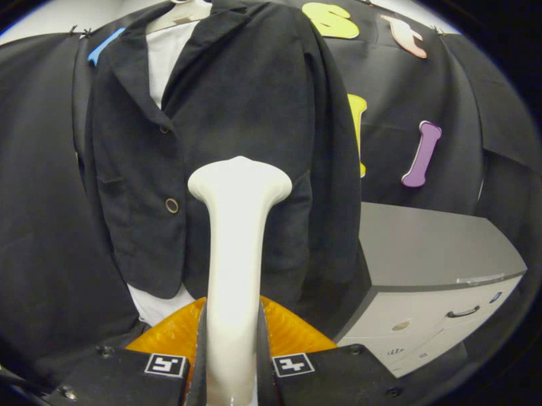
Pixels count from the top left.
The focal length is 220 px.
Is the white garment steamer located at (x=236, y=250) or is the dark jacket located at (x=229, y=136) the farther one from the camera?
the dark jacket
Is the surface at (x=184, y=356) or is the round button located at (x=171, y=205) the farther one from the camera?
the round button located at (x=171, y=205)
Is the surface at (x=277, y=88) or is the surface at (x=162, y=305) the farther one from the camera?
the surface at (x=162, y=305)
